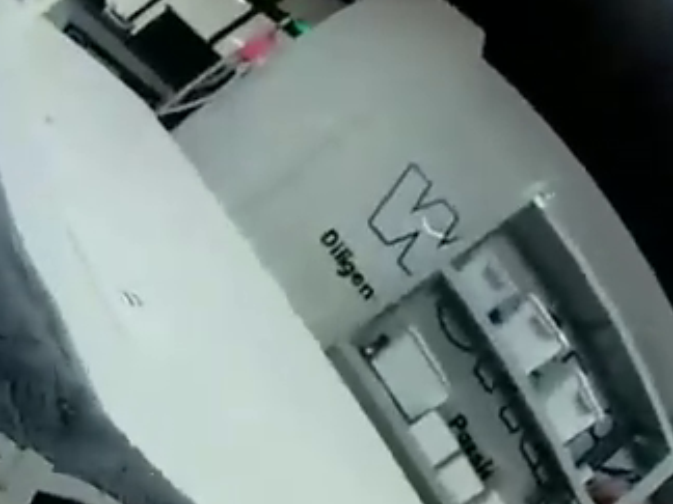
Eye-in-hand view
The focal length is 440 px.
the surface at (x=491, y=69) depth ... 2.70 m
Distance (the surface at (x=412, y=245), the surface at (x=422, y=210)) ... 0.22 m
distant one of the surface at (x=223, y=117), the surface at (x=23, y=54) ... the surface at (x=223, y=117)
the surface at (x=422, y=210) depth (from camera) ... 2.59 m
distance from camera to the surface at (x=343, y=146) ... 2.65 m
